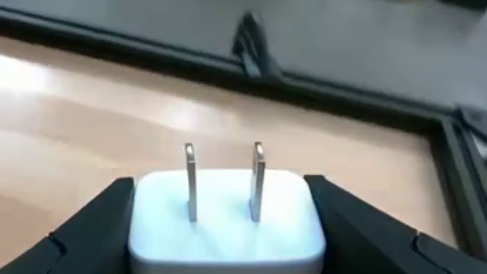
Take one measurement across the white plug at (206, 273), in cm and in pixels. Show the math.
True size ≈ 3.4 cm
Opposite edges: (132, 273), (319, 273)
Apparent size = 319 - 132 = 187 px
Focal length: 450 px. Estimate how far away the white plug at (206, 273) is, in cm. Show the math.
Distance from the camera = focal length · true size / apparent size = 450 · 3.4 / 187 = 8.2 cm
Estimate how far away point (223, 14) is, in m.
2.23
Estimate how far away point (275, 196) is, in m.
0.09
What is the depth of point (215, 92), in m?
0.34
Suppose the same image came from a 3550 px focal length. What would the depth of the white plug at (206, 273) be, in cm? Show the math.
Distance from the camera = focal length · true size / apparent size = 3550 · 3.4 / 187 = 64.5 cm
